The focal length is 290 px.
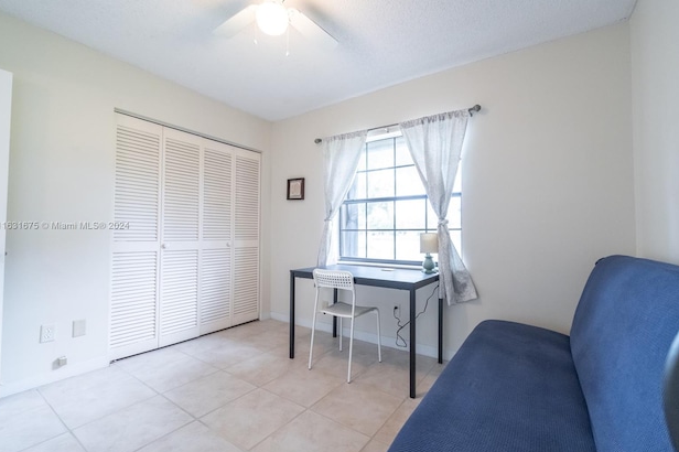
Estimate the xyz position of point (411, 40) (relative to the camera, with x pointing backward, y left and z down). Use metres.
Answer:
(-2.17, -0.54, -1.38)

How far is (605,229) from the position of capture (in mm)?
1958

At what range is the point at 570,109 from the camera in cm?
207

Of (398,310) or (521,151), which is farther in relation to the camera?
(398,310)

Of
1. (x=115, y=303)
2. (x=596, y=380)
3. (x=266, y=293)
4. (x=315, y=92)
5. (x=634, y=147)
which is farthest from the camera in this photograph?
(x=266, y=293)

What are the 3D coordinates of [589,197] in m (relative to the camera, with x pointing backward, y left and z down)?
(-2.00, -1.73, -0.19)

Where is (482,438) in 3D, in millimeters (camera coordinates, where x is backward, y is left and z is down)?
(-928, -456, 678)

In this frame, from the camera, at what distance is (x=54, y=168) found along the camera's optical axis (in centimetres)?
213

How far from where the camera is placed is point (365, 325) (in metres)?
2.98

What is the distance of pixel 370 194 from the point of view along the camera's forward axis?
3.13 m

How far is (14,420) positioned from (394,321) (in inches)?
104

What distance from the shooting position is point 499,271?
7.55 feet

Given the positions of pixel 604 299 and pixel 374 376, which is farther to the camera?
pixel 374 376

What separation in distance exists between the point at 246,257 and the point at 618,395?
3323 millimetres

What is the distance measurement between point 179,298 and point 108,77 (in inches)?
79.8

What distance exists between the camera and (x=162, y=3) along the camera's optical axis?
6.06 ft

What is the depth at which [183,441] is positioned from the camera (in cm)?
153

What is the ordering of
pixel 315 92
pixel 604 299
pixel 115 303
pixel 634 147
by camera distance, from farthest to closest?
pixel 315 92, pixel 115 303, pixel 634 147, pixel 604 299

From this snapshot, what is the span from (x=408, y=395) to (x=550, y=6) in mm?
2675

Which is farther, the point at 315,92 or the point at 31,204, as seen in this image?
the point at 315,92

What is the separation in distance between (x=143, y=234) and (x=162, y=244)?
7.2 inches

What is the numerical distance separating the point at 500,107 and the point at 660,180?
114 cm

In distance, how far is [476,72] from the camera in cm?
242
